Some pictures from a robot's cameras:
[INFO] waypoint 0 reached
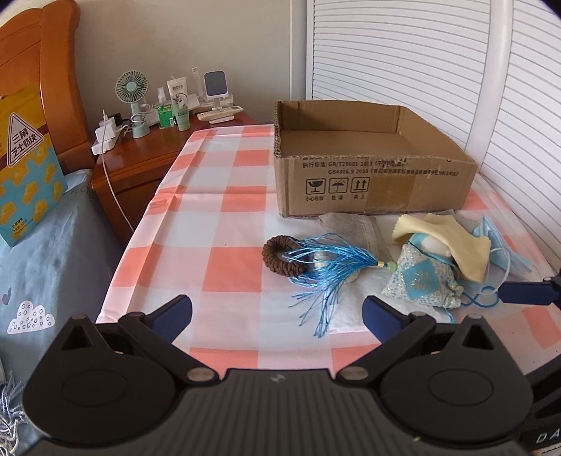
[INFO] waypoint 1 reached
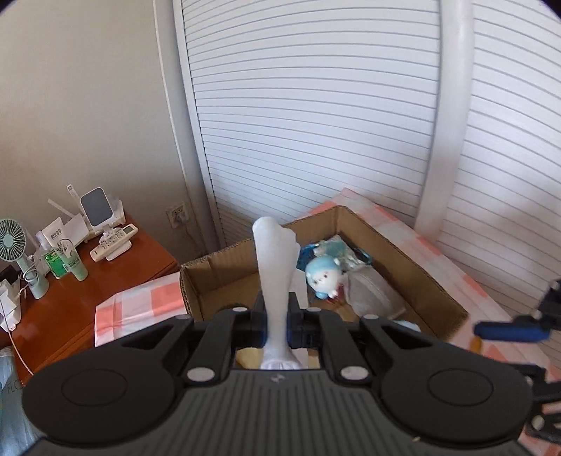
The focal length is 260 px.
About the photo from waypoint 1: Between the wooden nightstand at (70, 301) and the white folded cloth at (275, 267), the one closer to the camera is the white folded cloth.
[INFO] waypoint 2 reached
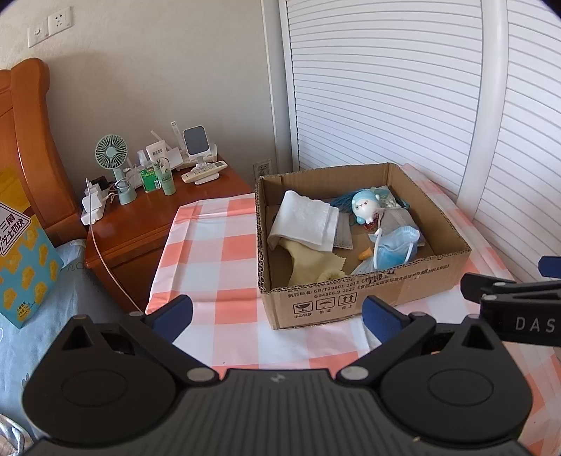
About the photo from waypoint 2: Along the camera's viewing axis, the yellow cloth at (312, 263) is 12 in out.
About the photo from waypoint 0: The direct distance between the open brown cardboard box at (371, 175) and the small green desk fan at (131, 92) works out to 28 in.
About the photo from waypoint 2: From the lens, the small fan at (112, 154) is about 24 in away.
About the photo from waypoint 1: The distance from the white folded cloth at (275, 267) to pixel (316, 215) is 9 in.
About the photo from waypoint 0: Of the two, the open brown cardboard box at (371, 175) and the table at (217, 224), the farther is the table.
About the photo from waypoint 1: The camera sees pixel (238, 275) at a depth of 14 in.
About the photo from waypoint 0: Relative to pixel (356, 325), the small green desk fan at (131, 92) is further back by 16 in.
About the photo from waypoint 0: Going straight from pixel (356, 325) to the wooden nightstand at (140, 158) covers 24 in.
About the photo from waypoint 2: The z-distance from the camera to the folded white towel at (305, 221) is 14 in.
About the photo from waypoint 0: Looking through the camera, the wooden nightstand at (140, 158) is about 22 in away.
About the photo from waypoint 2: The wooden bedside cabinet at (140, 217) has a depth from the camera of 24 in.
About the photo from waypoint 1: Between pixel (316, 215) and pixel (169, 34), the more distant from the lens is pixel (169, 34).
